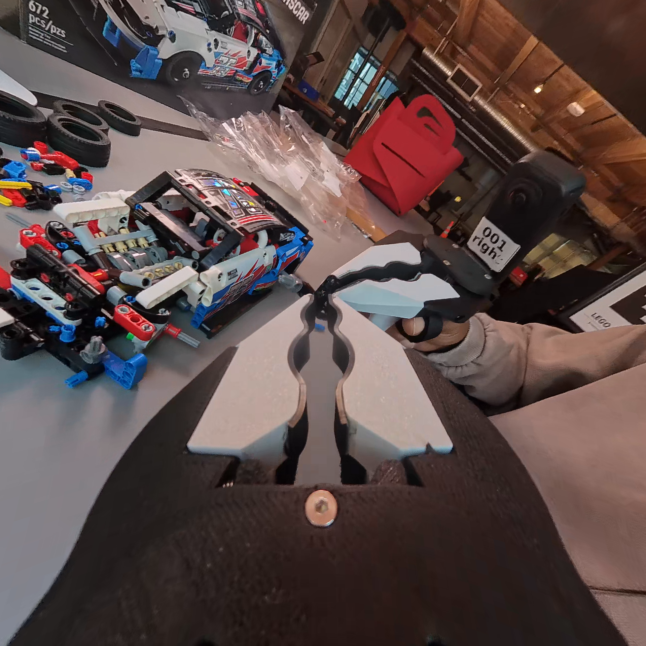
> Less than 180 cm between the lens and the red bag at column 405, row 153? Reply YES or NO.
YES
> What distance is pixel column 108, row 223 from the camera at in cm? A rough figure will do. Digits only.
18
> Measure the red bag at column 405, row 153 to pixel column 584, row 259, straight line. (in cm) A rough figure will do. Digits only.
609
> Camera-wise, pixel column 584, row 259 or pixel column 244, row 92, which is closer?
pixel column 244, row 92
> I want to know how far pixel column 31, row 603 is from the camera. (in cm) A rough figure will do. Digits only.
9
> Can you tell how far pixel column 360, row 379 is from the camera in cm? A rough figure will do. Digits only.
8
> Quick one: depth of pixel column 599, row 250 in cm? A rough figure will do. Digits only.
488
